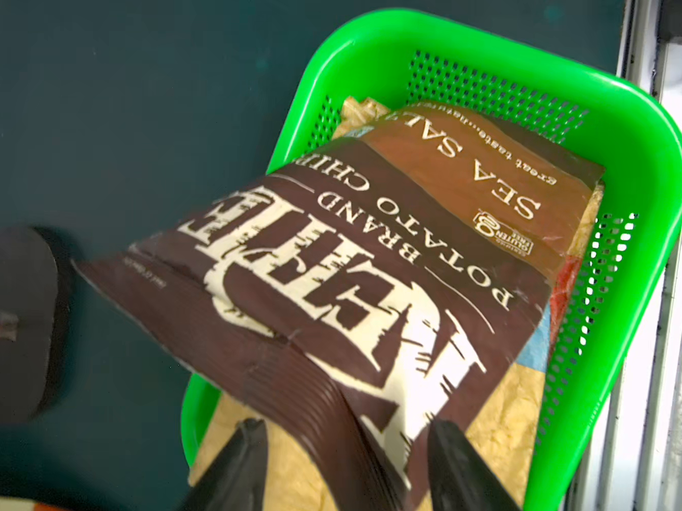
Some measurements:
Prompt: Could you work out how far sideways the hand needs to shift to line up with the green basket near <657, 172>?
Response: 195 mm right.

Prompt: Could you estimate how far the brown Kettle bag near <368, 267> is from the fingertips of the gripper?
Response: 72 mm.

Prompt: Question for the scene: gripper goes 60 mm ahead in its facing direction — is the green basket near <657, 172> still beyond it? (yes/no)
Response: Yes.

